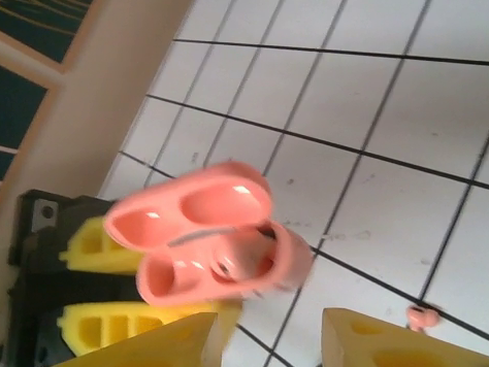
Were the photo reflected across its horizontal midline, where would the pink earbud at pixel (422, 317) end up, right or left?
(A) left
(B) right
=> B
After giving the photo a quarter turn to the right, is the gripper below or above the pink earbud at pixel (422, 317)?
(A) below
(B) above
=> B
